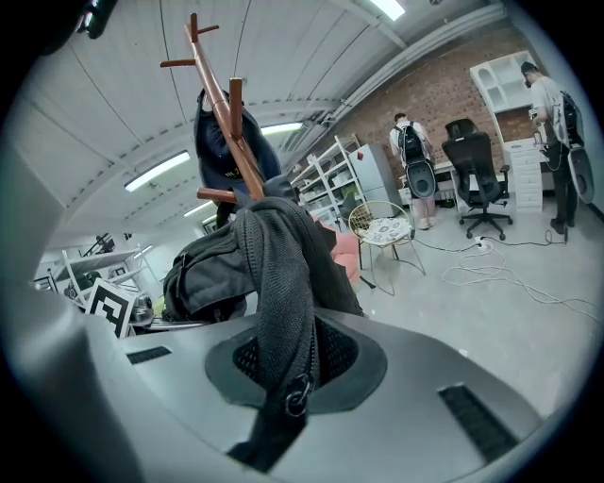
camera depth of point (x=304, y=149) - 4.19 m
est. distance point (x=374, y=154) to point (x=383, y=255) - 1.90 m
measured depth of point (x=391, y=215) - 2.55 m
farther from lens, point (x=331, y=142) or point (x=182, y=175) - Point (x=331, y=142)
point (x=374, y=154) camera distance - 2.24 m
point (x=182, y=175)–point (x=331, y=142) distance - 3.85 m
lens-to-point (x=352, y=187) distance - 3.15 m
